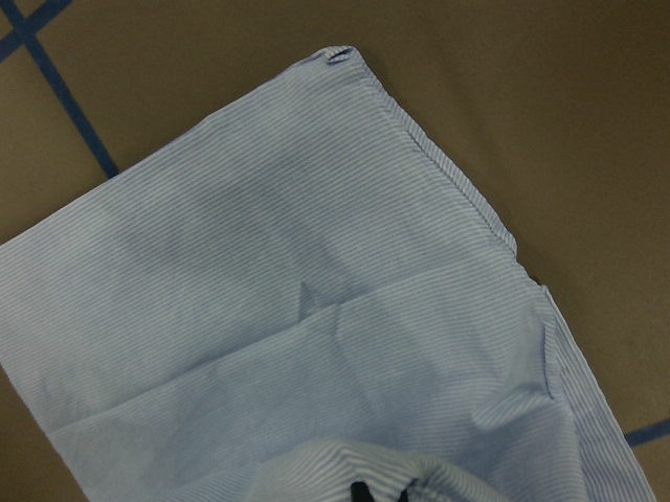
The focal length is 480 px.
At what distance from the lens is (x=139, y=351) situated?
1.025 ft

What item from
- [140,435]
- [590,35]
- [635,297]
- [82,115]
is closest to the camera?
[590,35]

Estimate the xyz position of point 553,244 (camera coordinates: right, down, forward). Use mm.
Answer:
(119, -3, 265)

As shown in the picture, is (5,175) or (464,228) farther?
(5,175)

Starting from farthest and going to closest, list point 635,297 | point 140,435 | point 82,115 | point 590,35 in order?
point 140,435 → point 82,115 → point 635,297 → point 590,35

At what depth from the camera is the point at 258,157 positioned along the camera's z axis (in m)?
0.27

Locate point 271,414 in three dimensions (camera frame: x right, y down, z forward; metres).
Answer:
(-0.041, 0.105, 0.307)

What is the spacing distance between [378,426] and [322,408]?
0.04 m

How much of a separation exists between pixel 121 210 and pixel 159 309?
6.5 cm

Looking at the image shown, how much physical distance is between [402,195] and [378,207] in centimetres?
1.5

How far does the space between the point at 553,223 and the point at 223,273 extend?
19.1 cm

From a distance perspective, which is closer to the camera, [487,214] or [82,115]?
[487,214]

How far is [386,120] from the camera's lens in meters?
0.25

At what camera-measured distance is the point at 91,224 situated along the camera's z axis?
12.09 inches

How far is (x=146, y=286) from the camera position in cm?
30.5

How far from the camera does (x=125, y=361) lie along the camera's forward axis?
31.8cm

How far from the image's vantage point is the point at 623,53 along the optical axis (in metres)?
0.24

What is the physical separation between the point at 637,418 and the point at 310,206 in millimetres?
227

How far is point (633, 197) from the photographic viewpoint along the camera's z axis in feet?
0.83

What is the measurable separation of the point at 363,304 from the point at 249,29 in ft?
0.55

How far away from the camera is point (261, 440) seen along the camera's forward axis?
31.3 centimetres

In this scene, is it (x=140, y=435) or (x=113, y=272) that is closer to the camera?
(x=113, y=272)

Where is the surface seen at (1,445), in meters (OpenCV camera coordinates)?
(-0.260, 0.152, 0.373)
